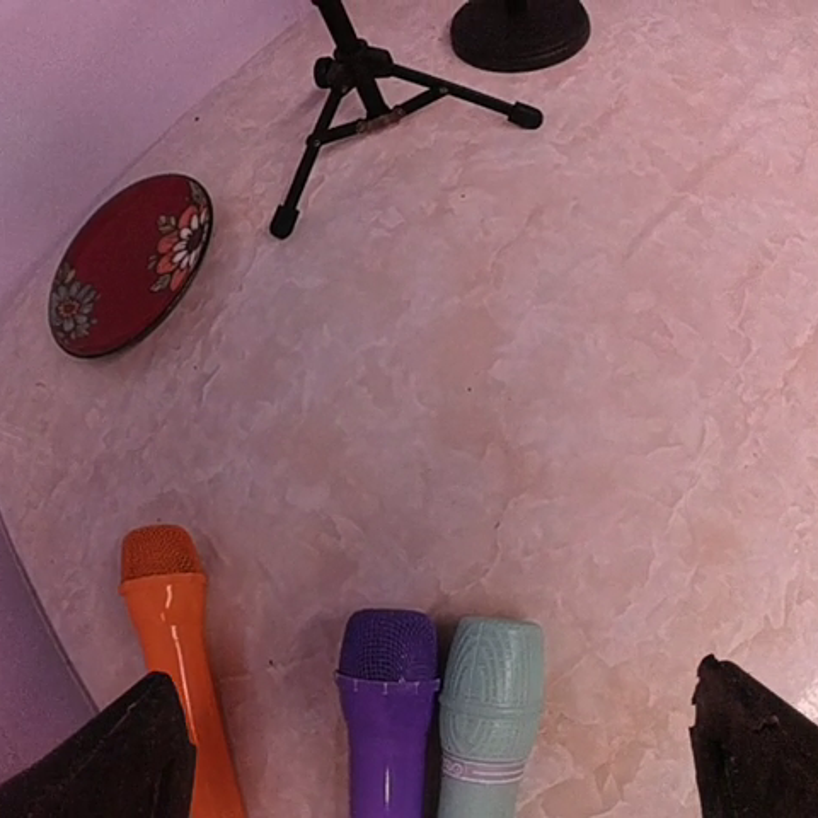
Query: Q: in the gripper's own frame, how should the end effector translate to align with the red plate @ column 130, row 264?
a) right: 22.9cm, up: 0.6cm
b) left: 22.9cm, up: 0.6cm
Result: b) left: 22.9cm, up: 0.6cm
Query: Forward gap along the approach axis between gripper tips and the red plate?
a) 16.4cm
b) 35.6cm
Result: b) 35.6cm
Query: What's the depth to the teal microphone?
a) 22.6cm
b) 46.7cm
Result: a) 22.6cm
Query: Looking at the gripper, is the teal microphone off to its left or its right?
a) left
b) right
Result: b) right
